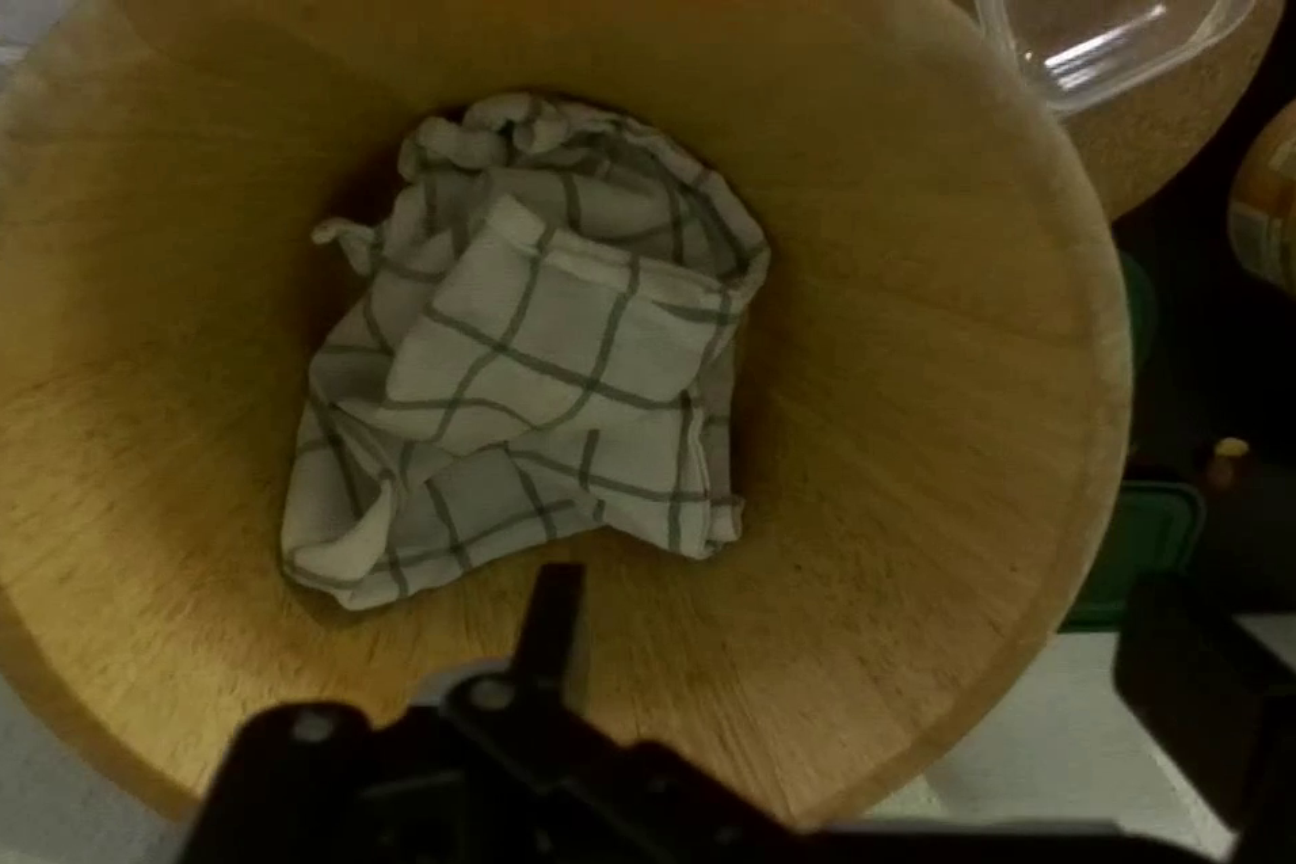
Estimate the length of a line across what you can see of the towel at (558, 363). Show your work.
Physical size: about 15.0 cm
Opposite edges: (327, 338), (732, 382)
Size in pixels = sqrt((732 - 327)^2 + (382 - 338)^2) = 407 px
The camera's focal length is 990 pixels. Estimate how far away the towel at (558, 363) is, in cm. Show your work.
Distance = focal length * physical size / size in pixels = 990 * 15.0 / 407 = 36.5 cm
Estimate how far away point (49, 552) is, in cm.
26.5
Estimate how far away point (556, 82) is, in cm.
31.4
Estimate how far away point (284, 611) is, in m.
0.343
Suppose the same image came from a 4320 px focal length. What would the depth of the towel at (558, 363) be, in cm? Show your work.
Distance = focal length * physical size / size in pixels = 4320 * 15.0 / 407 = 159.2 cm
